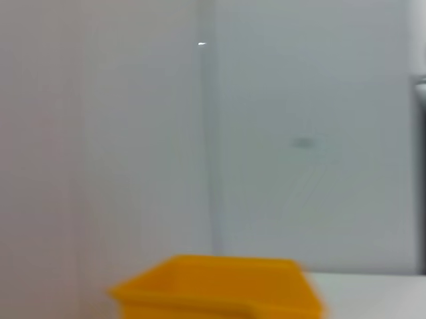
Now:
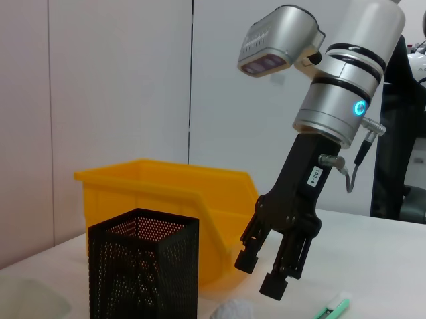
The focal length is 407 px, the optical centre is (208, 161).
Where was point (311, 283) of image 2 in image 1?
out of view
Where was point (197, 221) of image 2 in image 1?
out of view
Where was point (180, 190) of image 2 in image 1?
[233, 302]
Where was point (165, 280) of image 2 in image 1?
out of view
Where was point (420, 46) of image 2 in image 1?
out of view
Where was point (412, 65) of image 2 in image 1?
out of view
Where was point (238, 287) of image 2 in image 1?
out of view
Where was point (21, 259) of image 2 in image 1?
out of view
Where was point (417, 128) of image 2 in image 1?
out of view
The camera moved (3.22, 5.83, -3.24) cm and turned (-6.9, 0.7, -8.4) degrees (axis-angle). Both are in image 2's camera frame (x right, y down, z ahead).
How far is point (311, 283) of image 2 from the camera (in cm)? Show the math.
In image 1: out of view, so can't triangulate
Depth by eye ≈ 49.6 cm
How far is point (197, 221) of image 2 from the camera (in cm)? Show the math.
In image 1: out of view, so can't triangulate
Depth by eye ≈ 36.7 cm
